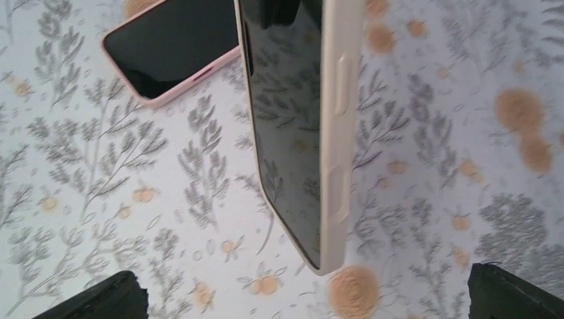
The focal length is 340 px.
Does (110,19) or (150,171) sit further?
(110,19)

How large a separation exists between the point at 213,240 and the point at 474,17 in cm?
31.2

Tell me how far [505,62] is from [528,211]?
13.9 centimetres

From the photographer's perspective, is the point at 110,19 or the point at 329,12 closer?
the point at 329,12

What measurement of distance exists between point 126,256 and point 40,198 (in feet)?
0.259

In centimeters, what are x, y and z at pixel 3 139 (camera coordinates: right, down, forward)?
(-21.3, -1.5, 27.4)

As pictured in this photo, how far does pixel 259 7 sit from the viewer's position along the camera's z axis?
0.104 metres

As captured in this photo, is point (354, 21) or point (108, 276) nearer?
point (354, 21)

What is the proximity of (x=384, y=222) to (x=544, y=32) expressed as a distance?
25.0 cm

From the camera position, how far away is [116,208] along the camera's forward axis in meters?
0.265

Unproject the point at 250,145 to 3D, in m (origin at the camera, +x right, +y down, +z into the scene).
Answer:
(-0.025, -0.011, 0.281)

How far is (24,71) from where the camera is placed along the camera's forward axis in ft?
0.942

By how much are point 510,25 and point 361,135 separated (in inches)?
7.48

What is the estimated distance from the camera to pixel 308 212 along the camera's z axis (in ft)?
0.453

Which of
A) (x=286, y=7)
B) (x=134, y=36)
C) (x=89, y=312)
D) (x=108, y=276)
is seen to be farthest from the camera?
(x=134, y=36)

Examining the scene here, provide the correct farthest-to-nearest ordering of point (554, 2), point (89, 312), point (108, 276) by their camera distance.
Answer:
point (554, 2), point (108, 276), point (89, 312)

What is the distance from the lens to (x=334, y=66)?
3.59 inches

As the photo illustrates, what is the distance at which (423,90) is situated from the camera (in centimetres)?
29.8

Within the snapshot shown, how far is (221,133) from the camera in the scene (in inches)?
11.08

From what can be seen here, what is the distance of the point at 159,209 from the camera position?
26.6cm

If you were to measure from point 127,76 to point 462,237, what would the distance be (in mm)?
299

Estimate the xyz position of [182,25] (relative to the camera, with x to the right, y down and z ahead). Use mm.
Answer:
(-82, -111, 289)

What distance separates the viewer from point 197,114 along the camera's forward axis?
0.285 metres
